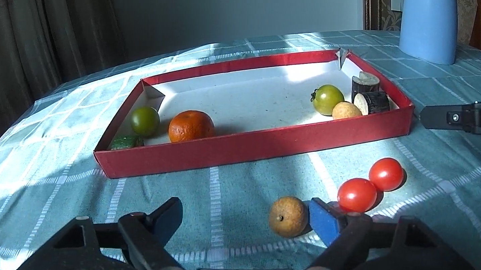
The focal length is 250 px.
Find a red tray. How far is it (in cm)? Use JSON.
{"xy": [266, 116], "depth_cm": 28.1}
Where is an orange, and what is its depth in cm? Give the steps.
Pixel: (189, 125)
Edges: (168, 128), (212, 121)
Size in the image = sqrt((212 - 168)**2 + (128 - 121)**2) = 45 px
Actual size ~ 4.2 cm
Depth = focal length * actual size / size in the image = 250 * 4.2 / 45 = 23.3 cm
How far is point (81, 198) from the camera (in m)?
0.193
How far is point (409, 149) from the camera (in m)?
0.206
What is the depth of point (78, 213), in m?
0.177
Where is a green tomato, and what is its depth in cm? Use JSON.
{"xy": [326, 96], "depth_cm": 25.1}
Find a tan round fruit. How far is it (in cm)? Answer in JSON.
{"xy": [288, 215], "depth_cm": 14.3}
